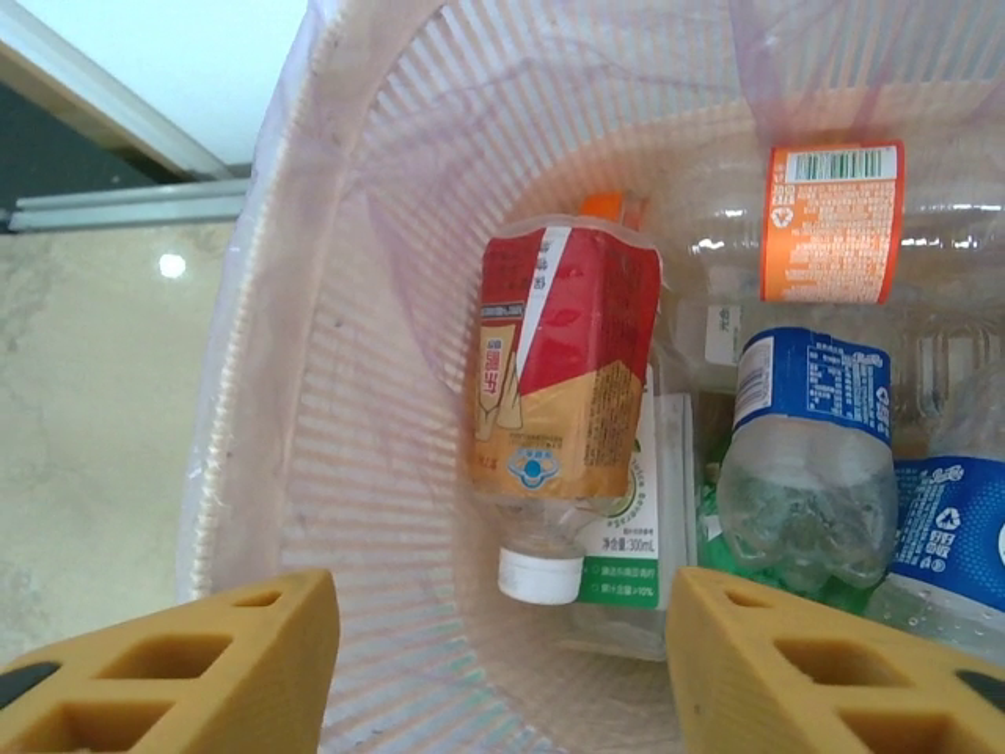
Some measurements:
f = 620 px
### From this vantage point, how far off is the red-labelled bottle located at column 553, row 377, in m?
0.204 m.

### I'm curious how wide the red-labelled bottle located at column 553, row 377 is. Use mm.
58 mm.

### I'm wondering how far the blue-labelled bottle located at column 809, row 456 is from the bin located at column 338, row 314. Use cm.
16.8 cm.

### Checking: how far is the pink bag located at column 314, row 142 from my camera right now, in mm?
157 mm.

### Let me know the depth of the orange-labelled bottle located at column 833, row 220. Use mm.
208 mm.

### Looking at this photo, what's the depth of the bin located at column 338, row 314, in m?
0.167 m.

